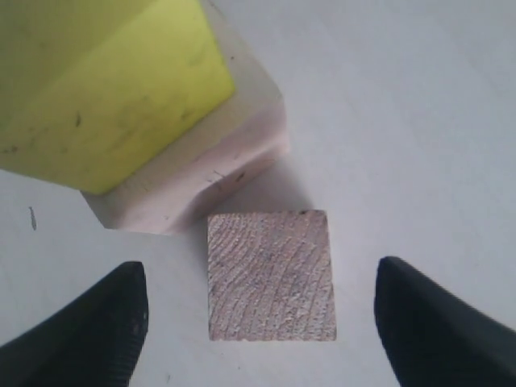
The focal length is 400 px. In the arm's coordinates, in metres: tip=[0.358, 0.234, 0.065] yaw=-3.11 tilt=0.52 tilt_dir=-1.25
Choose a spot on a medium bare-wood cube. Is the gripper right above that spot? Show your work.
Medium bare-wood cube: at (271, 288)
Going straight down, the gripper lands at: (273, 276)
Gap right in the picture ≈ -0.001 m
Gap up in the picture ≈ -0.005 m
Picture right, in the arm's axes = (cos(yaw), sin(yaw)) = (cos(-3.11), sin(-3.11)) = (-1.000, -0.032)
Picture up, in the arm's axes = (-sin(yaw), cos(yaw)) = (0.032, -1.000)
Move = gap right × picture right + gap up × picture up = -0.001 × (-1.000, -0.032) + (-0.005) × (0.032, -1.000) = (0.001, 0.005) m
Target = tip + move = (0.358, 0.234) + (0.001, 0.005) = (0.359, 0.239) m
Length of the move = √(0.001² + 0.005²) = 0.005 m
Lined up (within 0.02 m)? 0.005 < 0.02, so yes
